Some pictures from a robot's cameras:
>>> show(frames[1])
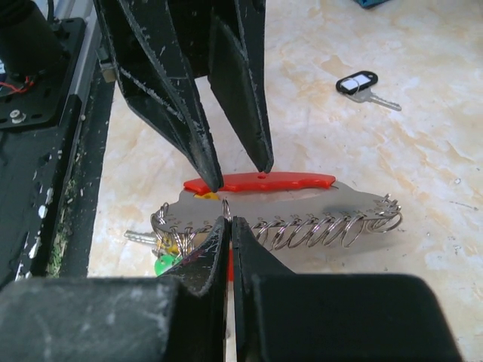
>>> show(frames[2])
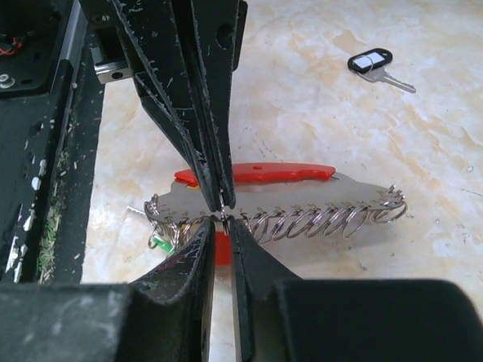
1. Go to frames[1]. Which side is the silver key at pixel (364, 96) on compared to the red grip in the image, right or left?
right
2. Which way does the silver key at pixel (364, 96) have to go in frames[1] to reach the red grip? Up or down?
down
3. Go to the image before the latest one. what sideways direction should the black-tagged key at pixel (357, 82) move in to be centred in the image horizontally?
left
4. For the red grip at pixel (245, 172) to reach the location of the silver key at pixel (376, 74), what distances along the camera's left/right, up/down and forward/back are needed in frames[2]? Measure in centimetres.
12.4 to the right / 9.3 up / 6.3 forward
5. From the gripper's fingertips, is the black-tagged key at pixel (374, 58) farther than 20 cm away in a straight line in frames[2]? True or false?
True
